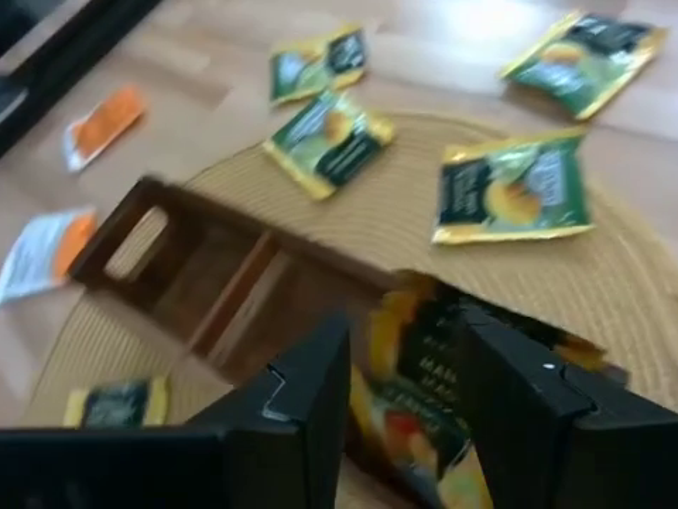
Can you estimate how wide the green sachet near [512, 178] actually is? 7.1 cm
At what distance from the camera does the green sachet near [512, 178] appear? 24.2 cm
